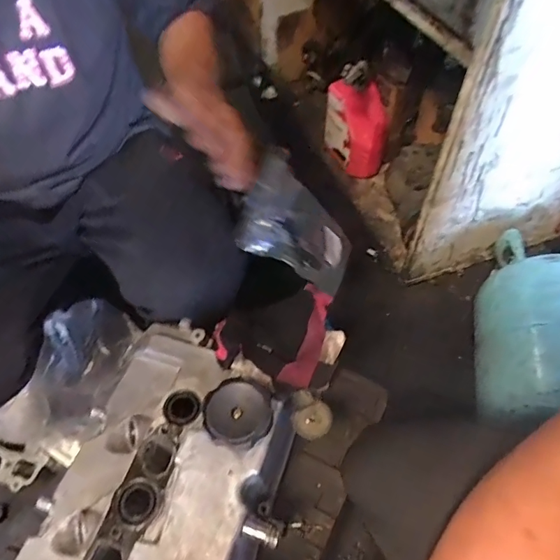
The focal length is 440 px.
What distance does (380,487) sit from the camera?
1.443 feet

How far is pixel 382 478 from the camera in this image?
17.39 inches

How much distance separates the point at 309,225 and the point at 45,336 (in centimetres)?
42.0

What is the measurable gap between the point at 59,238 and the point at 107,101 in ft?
0.666

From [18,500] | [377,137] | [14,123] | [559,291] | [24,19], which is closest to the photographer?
[24,19]

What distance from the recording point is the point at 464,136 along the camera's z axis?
2.034 feet

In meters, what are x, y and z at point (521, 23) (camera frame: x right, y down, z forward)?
(0.256, -0.271, 0.469)

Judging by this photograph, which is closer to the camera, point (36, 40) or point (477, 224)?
point (36, 40)

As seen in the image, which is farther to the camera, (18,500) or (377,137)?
(377,137)

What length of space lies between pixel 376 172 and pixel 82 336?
0.726 m

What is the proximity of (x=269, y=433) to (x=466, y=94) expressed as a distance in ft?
1.561

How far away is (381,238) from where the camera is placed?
3.188ft

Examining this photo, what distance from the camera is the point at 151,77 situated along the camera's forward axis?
2.146 ft

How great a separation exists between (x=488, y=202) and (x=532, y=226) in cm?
20.8

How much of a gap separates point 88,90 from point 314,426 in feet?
1.624

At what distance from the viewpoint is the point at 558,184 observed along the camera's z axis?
31.73 inches

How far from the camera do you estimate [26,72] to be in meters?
0.538

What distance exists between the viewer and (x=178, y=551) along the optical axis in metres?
0.371

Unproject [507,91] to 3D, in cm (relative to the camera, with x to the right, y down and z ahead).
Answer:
(32.2, -26.7, 62.8)

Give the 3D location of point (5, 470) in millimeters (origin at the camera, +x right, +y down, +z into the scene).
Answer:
(-430, 298, 695)

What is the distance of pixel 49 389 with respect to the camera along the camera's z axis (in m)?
0.674

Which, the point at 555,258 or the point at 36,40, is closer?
the point at 36,40

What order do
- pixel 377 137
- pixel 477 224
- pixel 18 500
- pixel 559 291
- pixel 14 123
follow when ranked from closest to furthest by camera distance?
pixel 14 123
pixel 559 291
pixel 18 500
pixel 477 224
pixel 377 137
